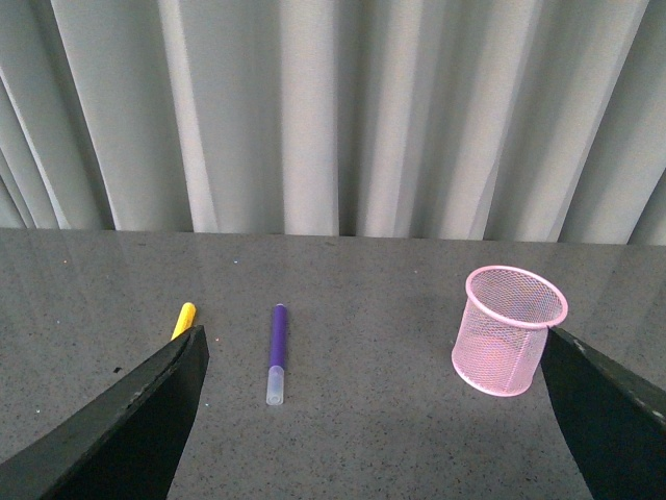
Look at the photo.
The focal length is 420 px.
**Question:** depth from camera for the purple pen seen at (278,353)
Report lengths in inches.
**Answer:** Approx. 16.8 in

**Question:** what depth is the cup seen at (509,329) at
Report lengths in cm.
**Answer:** Approx. 35.5 cm

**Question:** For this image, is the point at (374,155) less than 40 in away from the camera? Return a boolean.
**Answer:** True

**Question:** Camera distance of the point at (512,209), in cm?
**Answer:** Approx. 67.8 cm

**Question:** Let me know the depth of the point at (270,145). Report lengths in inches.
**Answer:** Approx. 24.4 in

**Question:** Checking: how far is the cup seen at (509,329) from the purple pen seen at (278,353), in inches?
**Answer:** Approx. 8.7 in

